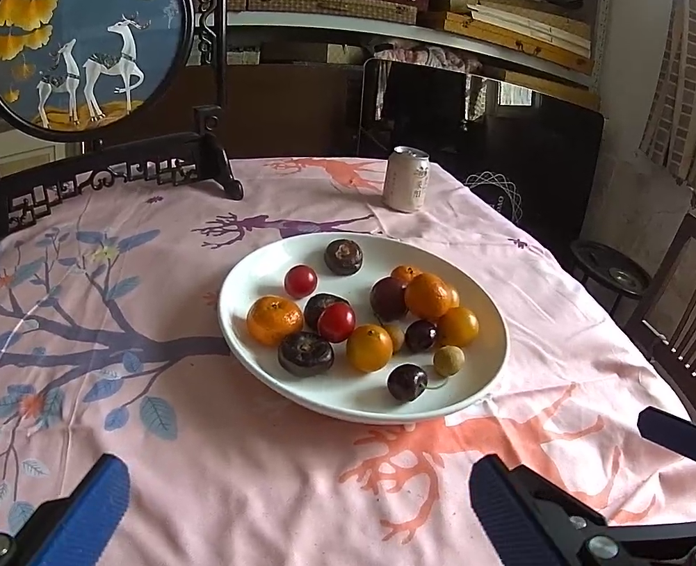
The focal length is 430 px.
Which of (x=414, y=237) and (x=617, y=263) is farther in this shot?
(x=617, y=263)

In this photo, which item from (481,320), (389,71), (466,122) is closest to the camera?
(481,320)

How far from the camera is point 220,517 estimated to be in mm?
220

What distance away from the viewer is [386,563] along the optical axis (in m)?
0.212

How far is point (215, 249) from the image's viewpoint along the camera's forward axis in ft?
1.530

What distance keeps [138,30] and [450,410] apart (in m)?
0.591

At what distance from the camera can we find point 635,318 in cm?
81.9

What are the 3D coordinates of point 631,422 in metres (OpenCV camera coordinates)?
(0.271, 0.118, 0.321)

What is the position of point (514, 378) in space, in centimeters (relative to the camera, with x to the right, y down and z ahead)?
(15.3, 8.2, 36.1)

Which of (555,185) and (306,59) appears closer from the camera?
(306,59)

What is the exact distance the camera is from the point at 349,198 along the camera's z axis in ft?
2.154

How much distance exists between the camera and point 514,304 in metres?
0.462

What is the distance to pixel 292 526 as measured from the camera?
8.83 inches

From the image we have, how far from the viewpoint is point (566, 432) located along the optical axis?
1.022ft

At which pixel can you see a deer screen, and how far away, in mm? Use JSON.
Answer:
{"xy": [85, 37], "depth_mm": 416}

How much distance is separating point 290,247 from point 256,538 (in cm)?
29.7

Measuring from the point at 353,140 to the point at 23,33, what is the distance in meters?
1.045

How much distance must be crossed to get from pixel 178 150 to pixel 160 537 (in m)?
0.550
